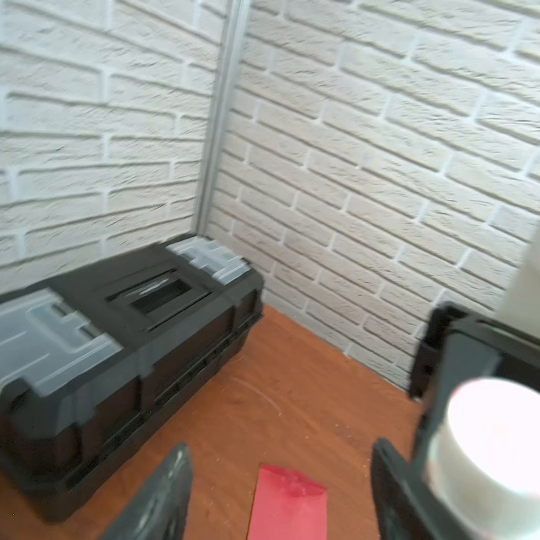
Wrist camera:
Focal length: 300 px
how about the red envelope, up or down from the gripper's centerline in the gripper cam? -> Should be down.
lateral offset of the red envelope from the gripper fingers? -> It's 0.7 cm to the right.
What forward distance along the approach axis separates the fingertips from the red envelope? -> Around 18.4 cm forward.
